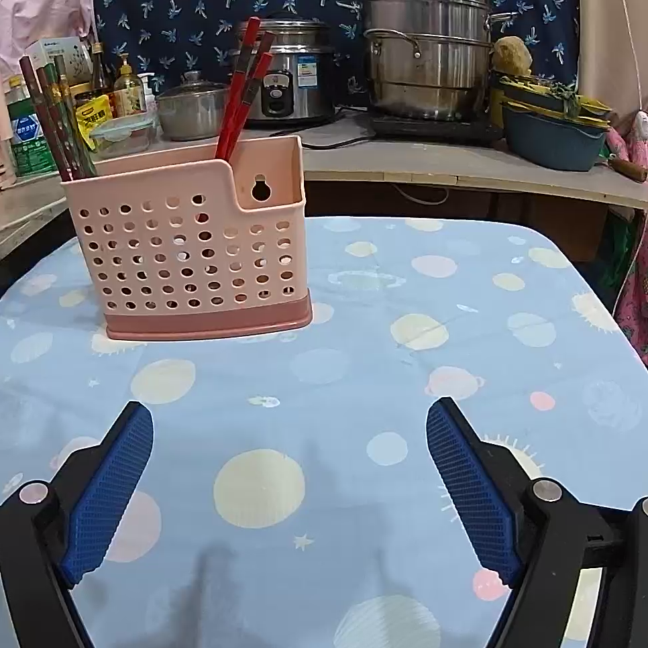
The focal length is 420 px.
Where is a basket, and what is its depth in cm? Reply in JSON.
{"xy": [192, 243], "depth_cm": 29.8}
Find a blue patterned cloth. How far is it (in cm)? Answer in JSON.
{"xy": [174, 16], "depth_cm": 98.7}
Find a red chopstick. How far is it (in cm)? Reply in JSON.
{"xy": [248, 40], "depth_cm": 22.7}
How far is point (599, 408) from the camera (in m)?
0.232
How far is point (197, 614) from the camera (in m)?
0.157
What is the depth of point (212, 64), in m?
1.082
